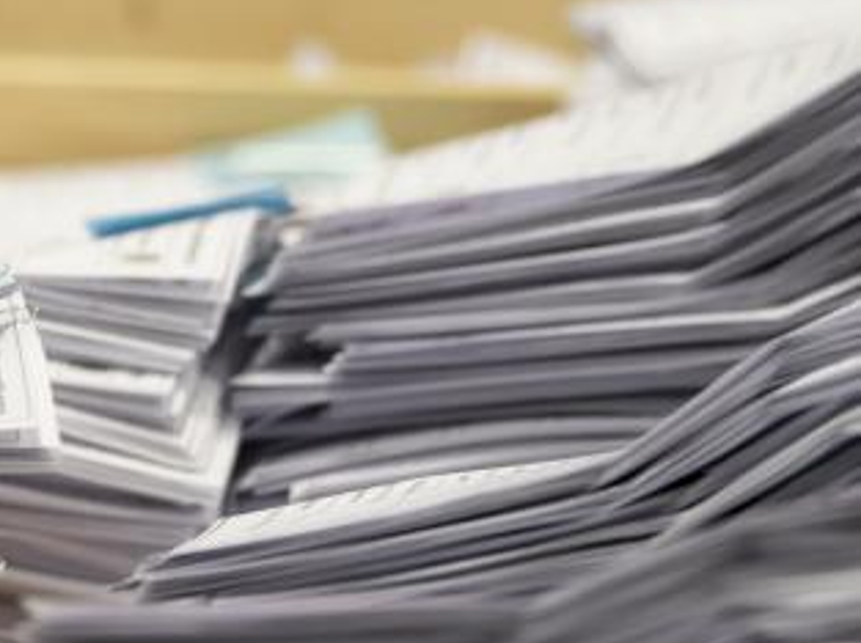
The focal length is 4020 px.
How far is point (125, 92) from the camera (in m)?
2.159
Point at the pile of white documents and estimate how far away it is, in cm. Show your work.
Pixel: (125, 402)
Opposite edges: (64, 592), (185, 221)
Size in pixels = √((185 − 64)² + (592 − 221)²) = 390 px
Physical size ≈ 15.9 cm
Depth = focal length × physical size ÷ size in pixels = 4020 × 15.9 ÷ 390 = 163.9 cm
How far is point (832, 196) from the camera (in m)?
1.607
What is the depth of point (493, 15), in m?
2.469
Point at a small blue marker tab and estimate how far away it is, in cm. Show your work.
Pixel: (193, 212)
Opposite edges: (89, 229), (287, 196)
Size in pixels = √((287 − 89)² + (229 − 196)²) = 201 px
Physical size ≈ 9.1 cm
Depth = focal length × physical size ÷ size in pixels = 4020 × 9.1 ÷ 201 = 182.0 cm
